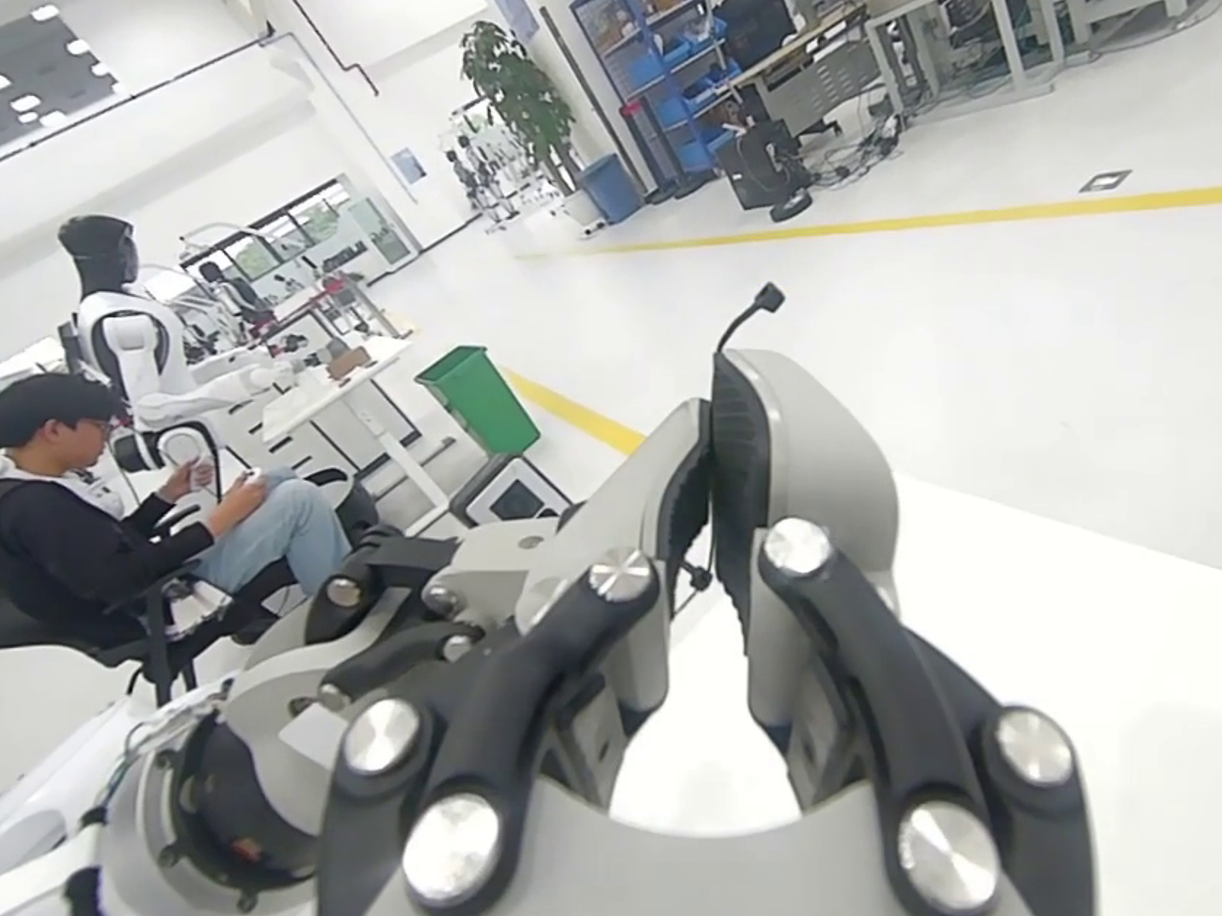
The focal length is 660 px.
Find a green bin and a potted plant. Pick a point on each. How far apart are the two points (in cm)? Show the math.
Green bin: pixel (466, 380), depth: about 250.2 cm
Potted plant: pixel (498, 66), depth: about 520.8 cm
Difference across the image: about 269.1 cm
Depth difference = 520.8 - 250.2 = 270.6 cm
Distance = sqrt(difference across the image^2 + depth difference^2) = sqrt(269.1^2 + 270.6^2) = 381.6 cm
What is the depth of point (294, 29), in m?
6.140
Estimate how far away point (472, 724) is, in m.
0.068
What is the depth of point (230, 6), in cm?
614.8
